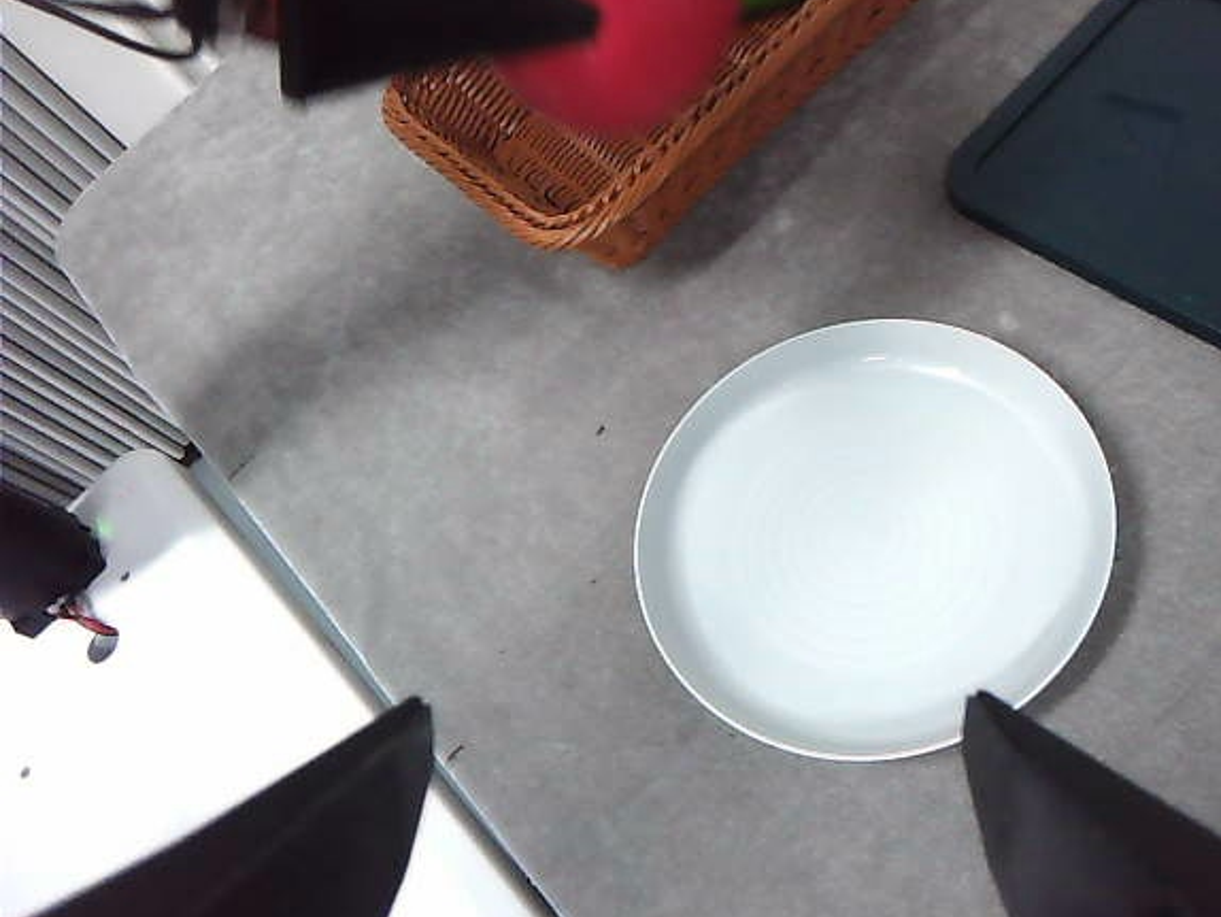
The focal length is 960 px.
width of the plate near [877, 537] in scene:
186 mm
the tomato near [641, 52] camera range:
285 mm
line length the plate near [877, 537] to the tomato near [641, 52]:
199 mm
